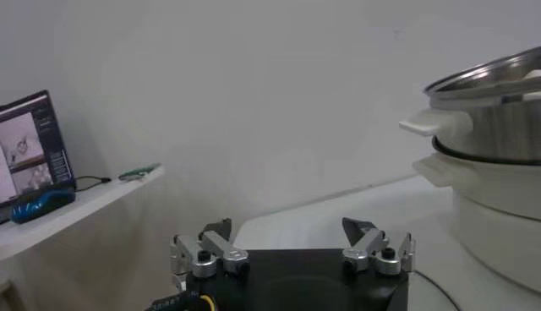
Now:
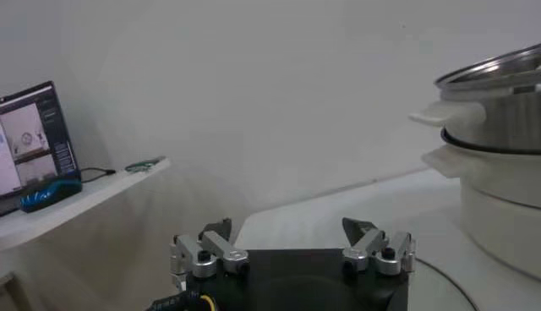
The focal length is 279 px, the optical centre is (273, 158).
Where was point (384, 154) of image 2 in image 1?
[379, 159]
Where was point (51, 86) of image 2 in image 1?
[47, 95]
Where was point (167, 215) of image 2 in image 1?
[164, 222]
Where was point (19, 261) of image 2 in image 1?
[16, 269]
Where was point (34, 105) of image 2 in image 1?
[29, 114]
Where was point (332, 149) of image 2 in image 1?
[327, 154]
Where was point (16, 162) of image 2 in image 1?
[12, 171]
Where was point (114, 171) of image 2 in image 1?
[109, 180]
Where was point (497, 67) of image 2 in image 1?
[486, 73]
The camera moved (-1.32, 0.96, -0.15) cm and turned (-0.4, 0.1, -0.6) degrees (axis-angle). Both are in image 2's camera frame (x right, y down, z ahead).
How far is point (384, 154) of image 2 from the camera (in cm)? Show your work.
In image 1: (379, 159)
Lens distortion: small
Corrected for the turn = (379, 159) rotated by (0.4, -0.1, 0.6) degrees = (378, 158)
Disparity in x = 378 − 384 = -6 px, too small to triangulate
Depth ≈ 66.3 cm
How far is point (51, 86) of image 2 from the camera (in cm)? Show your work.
In image 1: (47, 95)
Lens distortion: small
Corrected for the turn = (47, 95) rotated by (0.4, -0.1, 0.6) degrees = (47, 90)
Disparity in x = 47 − 51 = -4 px, too small to triangulate
Depth ≈ 67.6 cm
